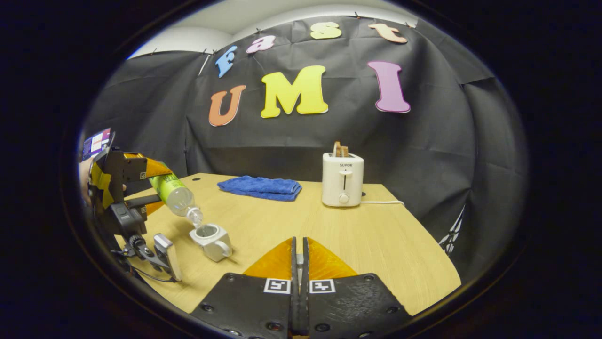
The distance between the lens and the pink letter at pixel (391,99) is 438 mm.
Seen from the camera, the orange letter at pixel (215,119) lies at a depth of 795 mm.
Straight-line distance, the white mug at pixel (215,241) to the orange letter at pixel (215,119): 922 mm.
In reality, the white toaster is 119 mm wide.
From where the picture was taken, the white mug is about 181 mm away.
